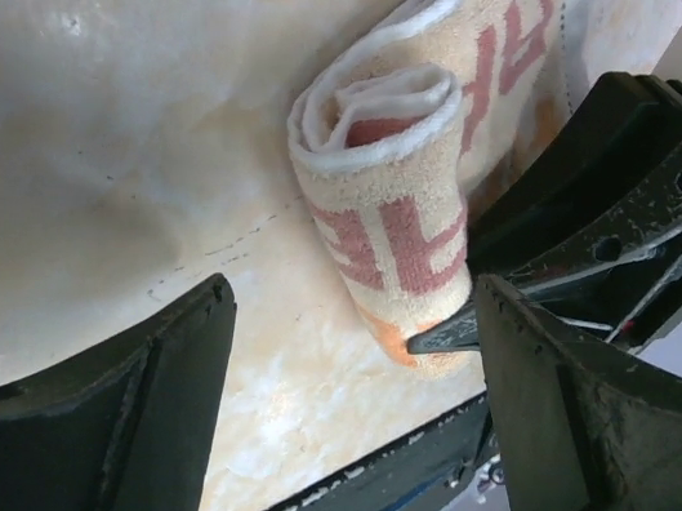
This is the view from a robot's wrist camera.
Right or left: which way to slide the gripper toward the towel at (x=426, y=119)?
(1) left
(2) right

2

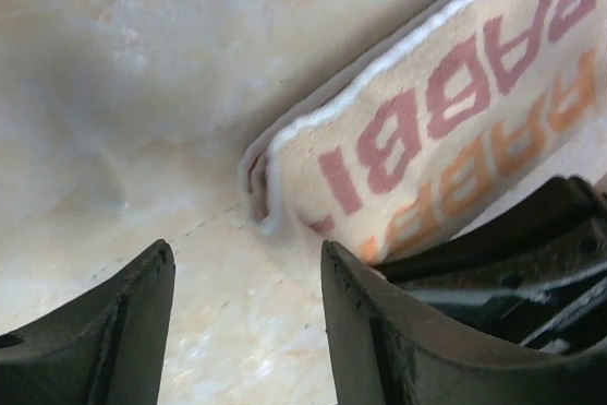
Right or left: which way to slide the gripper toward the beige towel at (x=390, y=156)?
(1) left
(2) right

2

